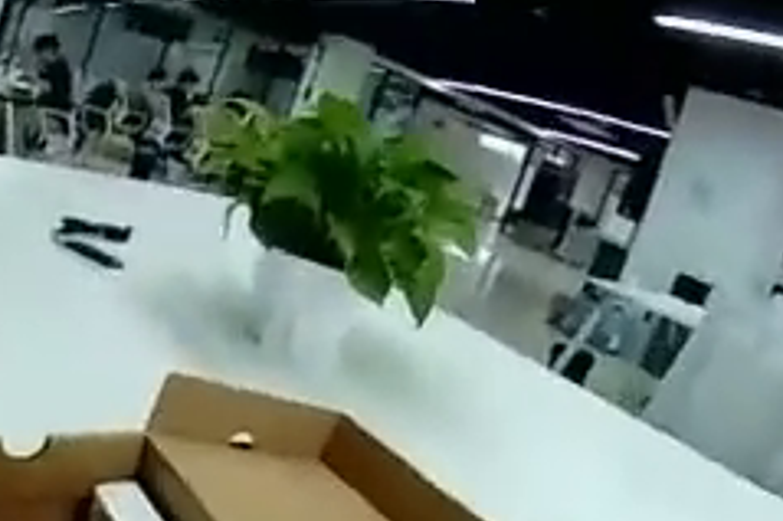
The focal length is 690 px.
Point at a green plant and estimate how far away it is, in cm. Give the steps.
Position in the image: (352, 198)
Edge pixels: (303, 258), (376, 126)
Apparent size = sqrt((376 - 303)**2 + (258 - 126)**2) = 151 px
Real size ~ 18.2 cm
Depth = focal length * real size / apparent size = 690 * 18.2 / 151 = 83.2 cm
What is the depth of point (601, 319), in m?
4.518
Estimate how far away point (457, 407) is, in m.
0.898
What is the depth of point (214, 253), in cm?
125.6
